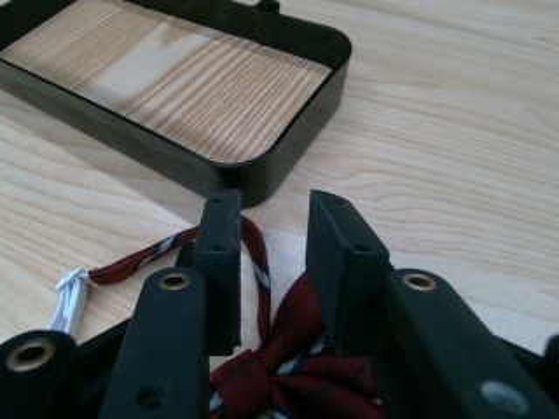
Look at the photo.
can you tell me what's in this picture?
a black gripper is over a dark red striped bow tie on a light wooden table, with a black-rimmed tray or frame behind it.

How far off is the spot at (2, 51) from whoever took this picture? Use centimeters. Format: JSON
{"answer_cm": 21.6}

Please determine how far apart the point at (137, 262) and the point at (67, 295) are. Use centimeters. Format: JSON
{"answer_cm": 2.7}

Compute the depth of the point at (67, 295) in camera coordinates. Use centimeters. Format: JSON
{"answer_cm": 13.0}

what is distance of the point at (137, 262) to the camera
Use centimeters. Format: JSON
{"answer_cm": 14.1}

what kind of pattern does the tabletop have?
light wood grain

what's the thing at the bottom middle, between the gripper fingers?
it's a dark red bow tie with stripes.

